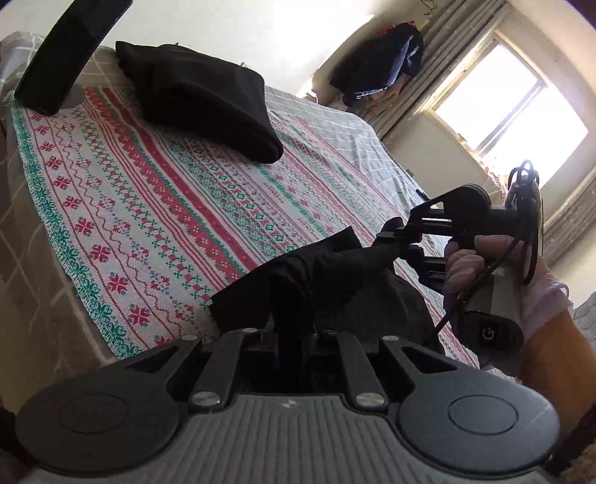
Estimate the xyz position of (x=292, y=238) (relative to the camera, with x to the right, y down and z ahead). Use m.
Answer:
(0.004, -0.020, 0.337)

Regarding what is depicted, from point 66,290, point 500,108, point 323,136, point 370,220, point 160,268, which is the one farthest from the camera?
point 500,108

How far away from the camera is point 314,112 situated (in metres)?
1.005

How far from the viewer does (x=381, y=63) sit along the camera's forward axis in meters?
1.786

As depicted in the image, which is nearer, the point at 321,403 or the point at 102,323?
the point at 321,403

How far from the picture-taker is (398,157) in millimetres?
2379

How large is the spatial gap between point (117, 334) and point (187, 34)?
1394mm

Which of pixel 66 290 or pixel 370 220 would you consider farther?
pixel 370 220

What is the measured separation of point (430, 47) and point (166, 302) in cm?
280.0

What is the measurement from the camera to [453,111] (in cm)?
204.7

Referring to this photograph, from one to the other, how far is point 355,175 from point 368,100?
191.3 cm

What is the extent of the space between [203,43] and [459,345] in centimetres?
157.9

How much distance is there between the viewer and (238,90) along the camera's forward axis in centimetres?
34.6

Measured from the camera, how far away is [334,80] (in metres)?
2.032

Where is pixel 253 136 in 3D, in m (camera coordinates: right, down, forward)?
(-0.050, -0.165, 0.360)

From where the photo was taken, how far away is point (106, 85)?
284 mm

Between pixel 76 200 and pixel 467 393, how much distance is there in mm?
266

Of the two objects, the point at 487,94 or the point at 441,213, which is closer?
the point at 441,213

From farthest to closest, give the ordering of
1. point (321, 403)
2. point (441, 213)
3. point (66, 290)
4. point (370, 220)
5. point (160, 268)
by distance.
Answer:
point (370, 220) → point (441, 213) → point (160, 268) → point (66, 290) → point (321, 403)

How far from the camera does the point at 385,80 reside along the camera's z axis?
1.849 meters

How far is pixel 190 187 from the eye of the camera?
28.0cm

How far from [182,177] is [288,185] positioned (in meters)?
0.184

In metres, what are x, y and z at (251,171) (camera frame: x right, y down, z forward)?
(-0.054, -0.119, 0.382)
